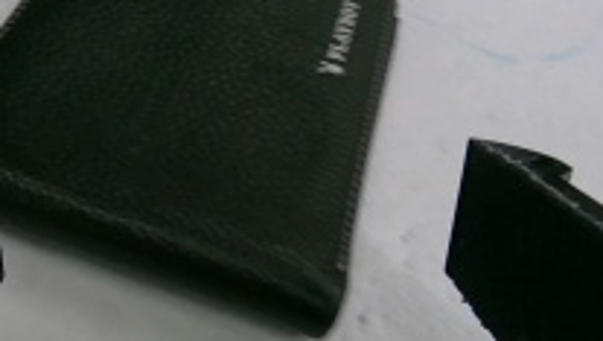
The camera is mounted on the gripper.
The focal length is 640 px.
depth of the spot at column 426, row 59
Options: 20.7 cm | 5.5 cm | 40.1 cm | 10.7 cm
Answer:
20.7 cm
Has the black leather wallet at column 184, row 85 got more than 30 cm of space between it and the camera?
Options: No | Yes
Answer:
No
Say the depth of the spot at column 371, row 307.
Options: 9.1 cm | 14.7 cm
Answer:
14.7 cm
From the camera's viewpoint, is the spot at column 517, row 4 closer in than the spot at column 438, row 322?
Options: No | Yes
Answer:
No
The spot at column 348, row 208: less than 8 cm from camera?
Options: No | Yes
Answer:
No
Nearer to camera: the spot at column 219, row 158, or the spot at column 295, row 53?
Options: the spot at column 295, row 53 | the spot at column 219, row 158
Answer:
the spot at column 219, row 158
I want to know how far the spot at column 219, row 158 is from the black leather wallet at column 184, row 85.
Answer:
2.3 cm
